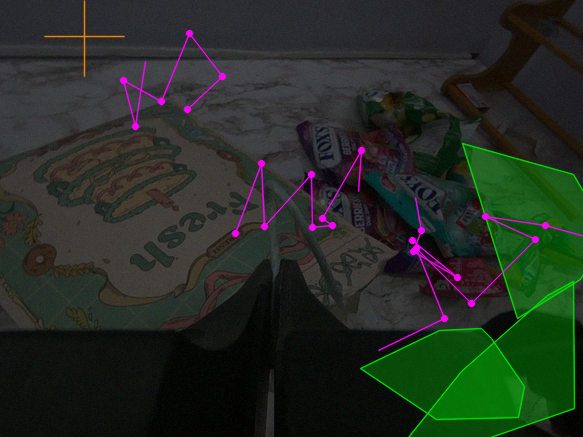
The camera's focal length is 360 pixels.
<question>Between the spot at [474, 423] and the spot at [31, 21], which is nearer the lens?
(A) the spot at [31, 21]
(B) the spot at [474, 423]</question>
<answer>B</answer>
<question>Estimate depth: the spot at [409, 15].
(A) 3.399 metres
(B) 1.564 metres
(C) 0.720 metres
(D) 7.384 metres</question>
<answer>C</answer>
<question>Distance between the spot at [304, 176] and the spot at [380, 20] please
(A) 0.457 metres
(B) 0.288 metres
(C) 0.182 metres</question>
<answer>A</answer>
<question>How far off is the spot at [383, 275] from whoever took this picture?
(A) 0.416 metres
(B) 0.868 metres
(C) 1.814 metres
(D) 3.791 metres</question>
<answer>A</answer>
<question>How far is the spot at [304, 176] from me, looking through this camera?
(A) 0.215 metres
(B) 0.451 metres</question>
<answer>B</answer>
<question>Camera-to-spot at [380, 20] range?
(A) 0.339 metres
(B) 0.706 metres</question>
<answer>B</answer>
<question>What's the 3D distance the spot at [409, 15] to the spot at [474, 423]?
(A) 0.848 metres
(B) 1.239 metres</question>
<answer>A</answer>
